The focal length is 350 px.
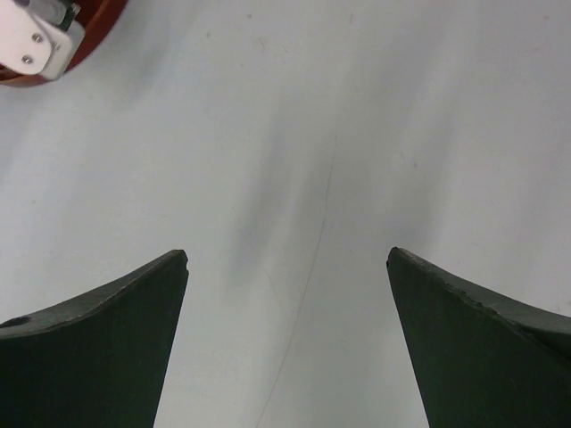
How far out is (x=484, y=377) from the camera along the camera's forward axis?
0.251 ft

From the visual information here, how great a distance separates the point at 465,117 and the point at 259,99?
17.9cm

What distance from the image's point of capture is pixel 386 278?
0.269 meters

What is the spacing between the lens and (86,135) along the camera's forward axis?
0.394m

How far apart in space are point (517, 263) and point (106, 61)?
18.00 inches

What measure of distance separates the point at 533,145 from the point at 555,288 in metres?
0.102

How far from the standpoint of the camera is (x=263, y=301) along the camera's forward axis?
0.972ft

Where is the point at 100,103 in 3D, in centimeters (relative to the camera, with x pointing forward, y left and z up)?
(39.7, 20.9, 12.1)

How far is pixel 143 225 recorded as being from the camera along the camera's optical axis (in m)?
0.347

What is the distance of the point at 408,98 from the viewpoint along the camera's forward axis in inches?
11.32

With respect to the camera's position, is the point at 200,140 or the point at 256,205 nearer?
the point at 256,205

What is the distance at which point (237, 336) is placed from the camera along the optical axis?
0.976ft

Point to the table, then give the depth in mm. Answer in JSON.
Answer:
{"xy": [357, 107], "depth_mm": 300}

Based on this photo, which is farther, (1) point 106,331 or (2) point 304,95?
(2) point 304,95

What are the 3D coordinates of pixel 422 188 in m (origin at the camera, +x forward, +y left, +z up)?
(0.271, -0.107, 0.017)

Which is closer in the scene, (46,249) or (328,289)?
(328,289)

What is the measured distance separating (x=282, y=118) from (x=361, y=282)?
0.161 metres

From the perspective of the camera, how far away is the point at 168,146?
355mm
